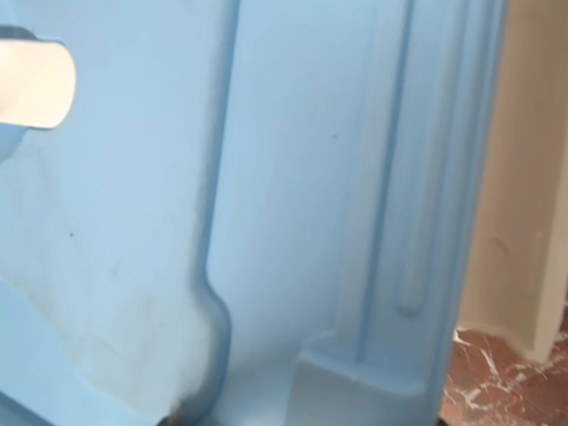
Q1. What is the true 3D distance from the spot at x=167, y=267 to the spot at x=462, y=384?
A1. 20.7 cm

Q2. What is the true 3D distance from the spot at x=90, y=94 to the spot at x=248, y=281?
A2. 6.8 cm

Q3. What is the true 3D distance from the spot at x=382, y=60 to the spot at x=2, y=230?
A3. 12.6 cm

